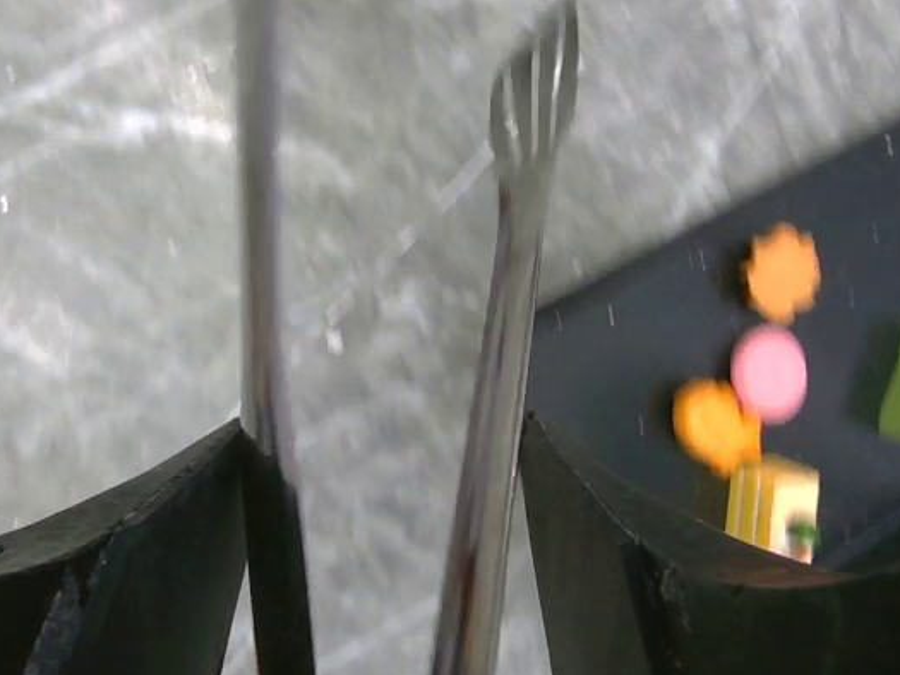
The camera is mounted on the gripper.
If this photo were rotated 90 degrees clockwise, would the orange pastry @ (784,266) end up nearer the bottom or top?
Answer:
bottom
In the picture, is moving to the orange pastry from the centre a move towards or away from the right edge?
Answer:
towards
